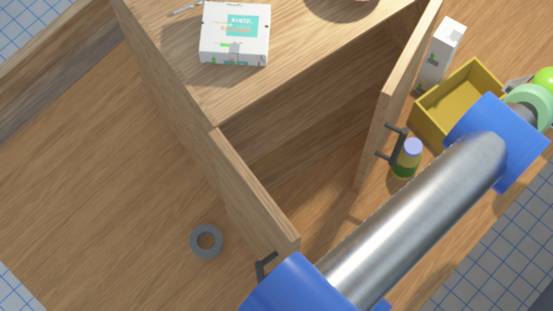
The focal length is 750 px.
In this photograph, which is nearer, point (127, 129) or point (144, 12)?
point (144, 12)

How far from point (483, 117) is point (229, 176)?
13.26 inches

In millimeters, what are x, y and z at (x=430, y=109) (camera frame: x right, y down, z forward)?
(281, -84, 1371)

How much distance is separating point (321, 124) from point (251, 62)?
1.461 ft

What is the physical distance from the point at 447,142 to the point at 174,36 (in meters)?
0.385

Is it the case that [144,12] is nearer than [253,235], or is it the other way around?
[144,12]

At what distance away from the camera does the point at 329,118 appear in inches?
53.56

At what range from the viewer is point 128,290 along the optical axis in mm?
1263

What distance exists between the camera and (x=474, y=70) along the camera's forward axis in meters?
1.347

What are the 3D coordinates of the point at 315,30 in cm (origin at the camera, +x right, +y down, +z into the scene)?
(4.9, -15.9, 95.6)

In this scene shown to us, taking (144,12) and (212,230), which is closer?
(144,12)

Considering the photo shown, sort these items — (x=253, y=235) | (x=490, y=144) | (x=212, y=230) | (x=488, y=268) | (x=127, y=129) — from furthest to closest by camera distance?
(x=488, y=268) > (x=127, y=129) > (x=212, y=230) > (x=253, y=235) > (x=490, y=144)

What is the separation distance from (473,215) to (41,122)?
790 mm

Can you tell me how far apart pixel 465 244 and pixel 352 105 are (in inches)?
12.50

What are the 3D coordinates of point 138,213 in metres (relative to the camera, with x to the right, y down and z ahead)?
(-0.240, 0.101, 1.309)

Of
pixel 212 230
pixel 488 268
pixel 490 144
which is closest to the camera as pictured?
pixel 490 144

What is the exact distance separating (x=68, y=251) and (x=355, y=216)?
0.497m

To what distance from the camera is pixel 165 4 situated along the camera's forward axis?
0.970 m

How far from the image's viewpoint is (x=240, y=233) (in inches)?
49.54

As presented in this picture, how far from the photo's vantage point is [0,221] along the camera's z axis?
1305 millimetres

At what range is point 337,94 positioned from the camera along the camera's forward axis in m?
1.151

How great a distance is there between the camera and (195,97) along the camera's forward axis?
3.033ft

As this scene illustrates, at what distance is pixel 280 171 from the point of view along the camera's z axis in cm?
132.7
